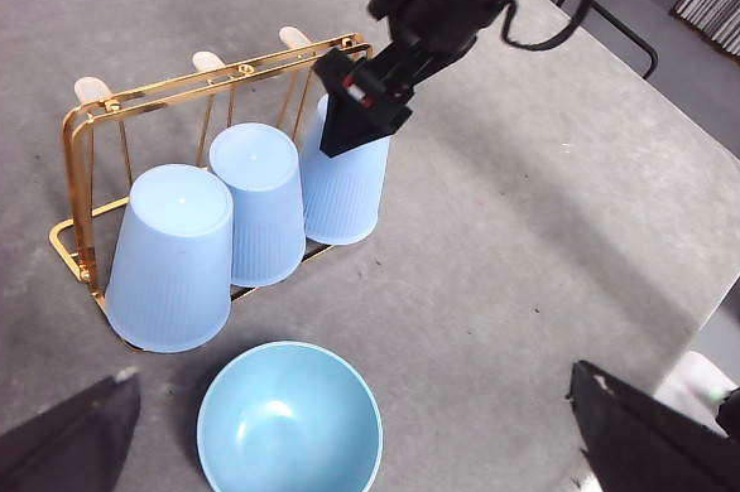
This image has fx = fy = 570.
* **depth to the bowl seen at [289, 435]:** 417mm
* **depth to the blue cup seen at [168, 284]:** 346mm
* **end effector lateral offset to the bowl:** left by 50mm
* **sideways offset of the blue cup seen at [168, 284] from fingertips:** left by 114mm
